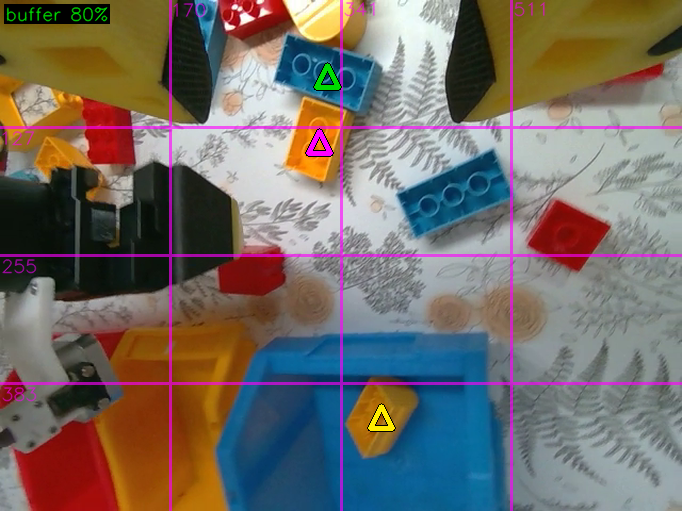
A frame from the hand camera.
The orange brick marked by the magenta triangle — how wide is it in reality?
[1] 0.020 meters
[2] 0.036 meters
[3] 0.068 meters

2

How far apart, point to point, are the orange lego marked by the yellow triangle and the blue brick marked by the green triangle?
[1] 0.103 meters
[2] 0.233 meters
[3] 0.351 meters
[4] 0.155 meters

2

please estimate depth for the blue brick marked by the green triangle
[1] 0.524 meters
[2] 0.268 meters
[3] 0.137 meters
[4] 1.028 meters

2

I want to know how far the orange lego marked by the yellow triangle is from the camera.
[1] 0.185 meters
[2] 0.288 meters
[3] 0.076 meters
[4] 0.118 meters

2

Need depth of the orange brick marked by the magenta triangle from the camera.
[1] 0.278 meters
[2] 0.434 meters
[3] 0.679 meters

1

